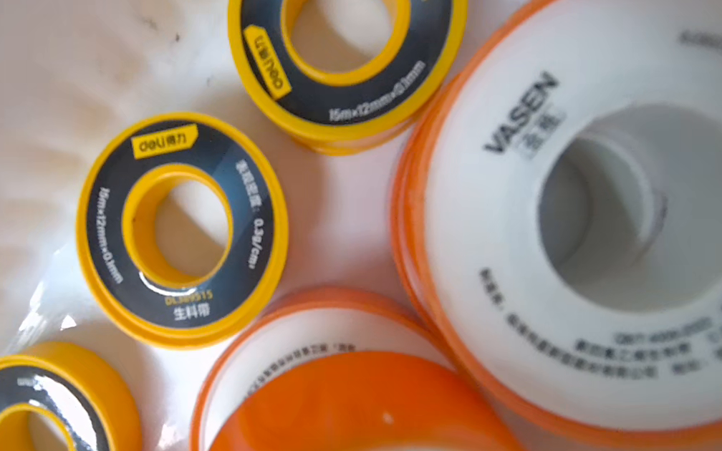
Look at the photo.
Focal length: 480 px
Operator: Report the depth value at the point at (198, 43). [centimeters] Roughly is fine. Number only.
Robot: 13
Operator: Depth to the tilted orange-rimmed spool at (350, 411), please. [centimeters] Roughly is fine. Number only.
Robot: 8
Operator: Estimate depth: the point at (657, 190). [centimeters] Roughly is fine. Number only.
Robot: 11
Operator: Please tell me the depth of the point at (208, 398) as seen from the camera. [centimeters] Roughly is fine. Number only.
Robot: 11
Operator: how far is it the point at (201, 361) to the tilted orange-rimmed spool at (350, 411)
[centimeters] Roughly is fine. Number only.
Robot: 7
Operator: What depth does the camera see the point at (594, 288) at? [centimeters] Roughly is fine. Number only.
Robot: 10
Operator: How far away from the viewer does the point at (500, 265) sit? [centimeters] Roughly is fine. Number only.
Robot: 9
